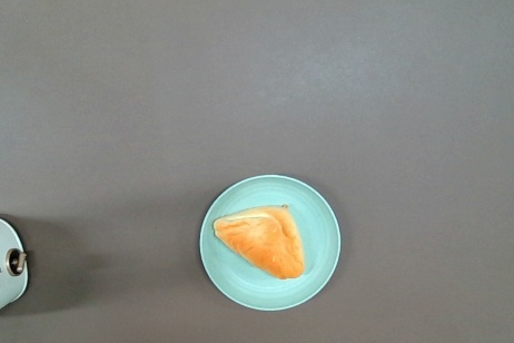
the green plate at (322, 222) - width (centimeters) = 20.4
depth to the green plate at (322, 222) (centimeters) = 62.0
